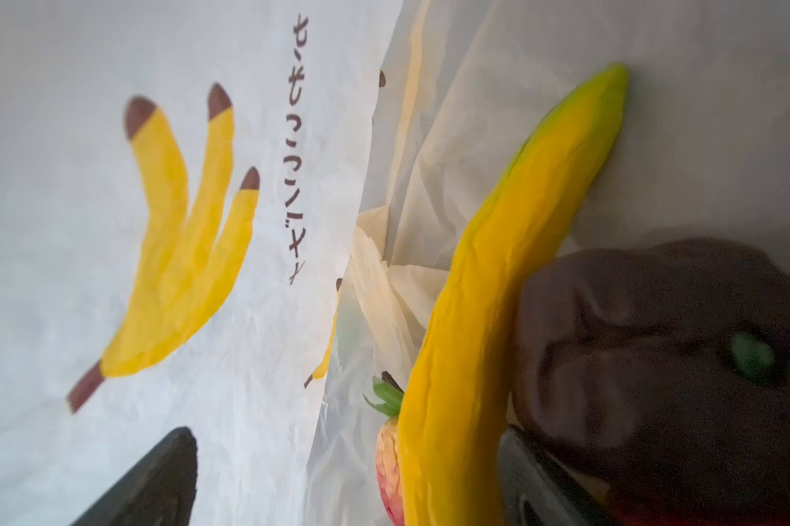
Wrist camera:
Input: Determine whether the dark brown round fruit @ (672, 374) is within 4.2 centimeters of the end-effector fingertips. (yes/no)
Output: no
